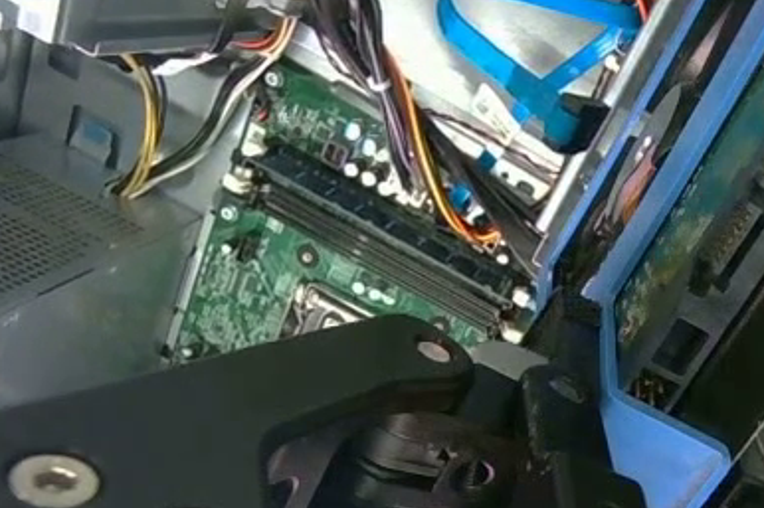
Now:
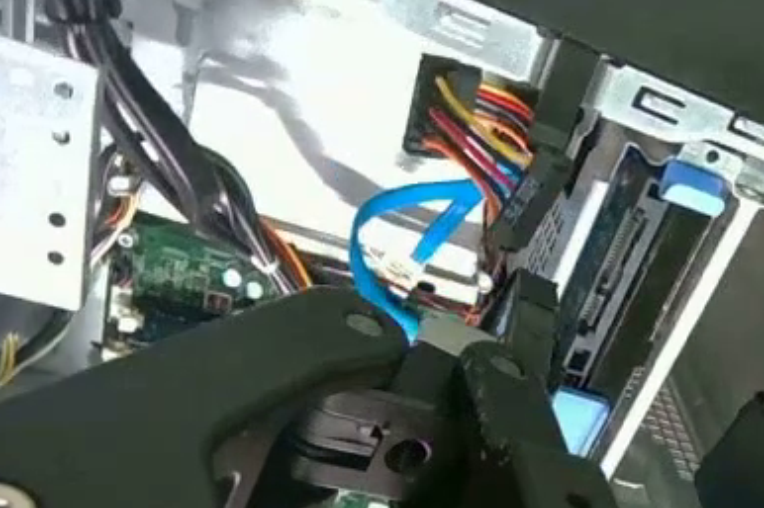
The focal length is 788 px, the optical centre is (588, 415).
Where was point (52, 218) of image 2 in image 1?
out of view
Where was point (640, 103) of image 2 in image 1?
out of view
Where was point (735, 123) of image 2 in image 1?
out of view
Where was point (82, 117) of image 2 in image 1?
out of view
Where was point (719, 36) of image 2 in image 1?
out of view
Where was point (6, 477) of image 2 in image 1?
on the gripper
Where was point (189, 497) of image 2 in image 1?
on the gripper
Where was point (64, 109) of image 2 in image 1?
out of view
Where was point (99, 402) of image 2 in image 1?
on the gripper
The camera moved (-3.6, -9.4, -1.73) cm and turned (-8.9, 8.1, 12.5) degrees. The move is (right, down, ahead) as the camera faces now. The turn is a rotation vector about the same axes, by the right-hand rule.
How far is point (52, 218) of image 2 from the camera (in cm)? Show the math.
Same point in image 1: out of view, so can't triangulate
Depth ≈ 17.8 cm
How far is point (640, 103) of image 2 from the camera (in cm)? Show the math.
Same point in image 1: out of view, so can't triangulate
Depth ≈ 17.8 cm
